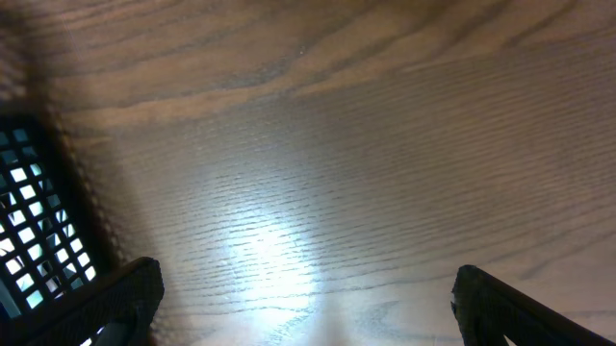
Out of the point at (x=162, y=238) and the point at (x=160, y=82), which is closer in?
point at (x=160, y=82)
Would the point at (x=81, y=26) be more than 0.3 m from the camera in this shot?
No.
How far into the scene is the point at (x=380, y=192), counting from the camera? Answer in m. Leave out the unit.
0.235
From the viewpoint of this shot, is the point at (x=397, y=60) under 0.09 m away?
No.
Compute the depth of the point at (x=460, y=76) in camera coordinates. Answer in m. Leave out the unit.
0.210
How far is the point at (x=397, y=60) away from the point at (x=160, y=82)? Answer in m. Leave out the unit.
0.165
Measure the straight-line distance from the point at (x=460, y=76) to the point at (x=162, y=238). Answer in m. Leave out the unit.
0.256
